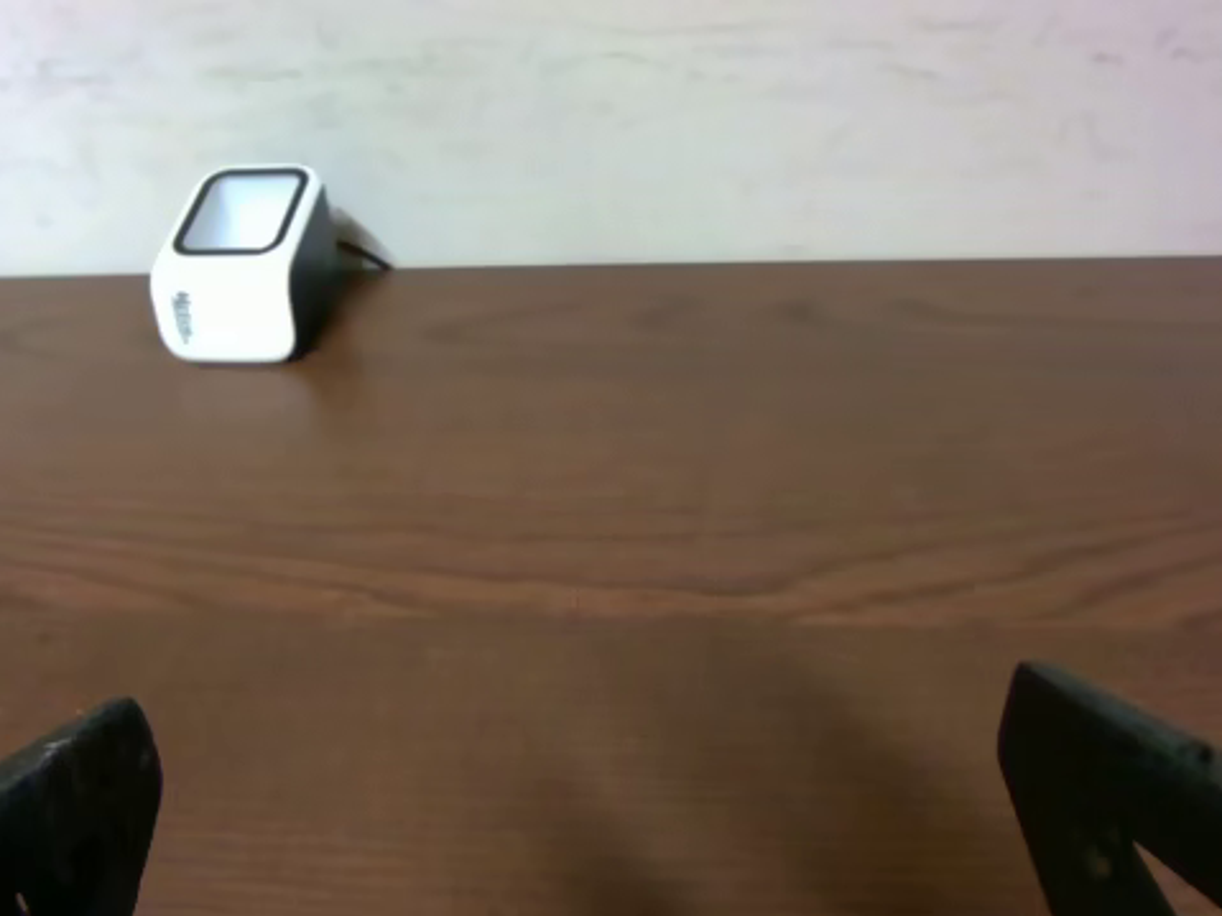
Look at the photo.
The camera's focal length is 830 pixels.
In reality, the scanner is 4.5 inches wide.
